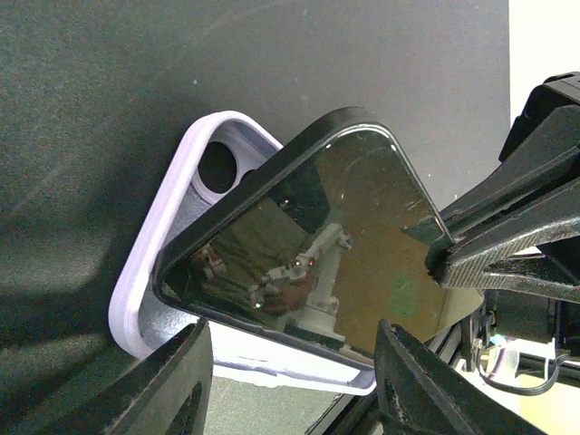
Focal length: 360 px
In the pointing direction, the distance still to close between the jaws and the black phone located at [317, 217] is 0.6cm.
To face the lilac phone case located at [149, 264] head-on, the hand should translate 3.7cm left and 2.2cm up.
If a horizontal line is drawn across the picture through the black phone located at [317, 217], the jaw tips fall below it.
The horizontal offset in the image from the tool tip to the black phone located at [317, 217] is 0.6cm right.
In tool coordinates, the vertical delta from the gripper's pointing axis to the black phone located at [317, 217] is 3.5cm up.
